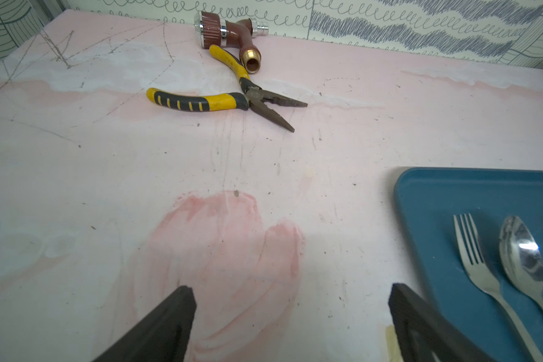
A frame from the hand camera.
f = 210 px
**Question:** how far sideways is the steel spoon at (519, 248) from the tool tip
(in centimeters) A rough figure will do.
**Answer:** 17 centimeters to the right, roughly.

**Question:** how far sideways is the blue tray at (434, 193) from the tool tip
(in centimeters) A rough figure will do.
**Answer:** 14 centimeters to the right, roughly.

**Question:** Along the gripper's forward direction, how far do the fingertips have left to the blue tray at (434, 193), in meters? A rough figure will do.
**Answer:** Still 0.11 meters.

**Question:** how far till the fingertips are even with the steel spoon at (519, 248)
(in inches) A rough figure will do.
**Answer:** Roughly 2 inches ahead of the tips.

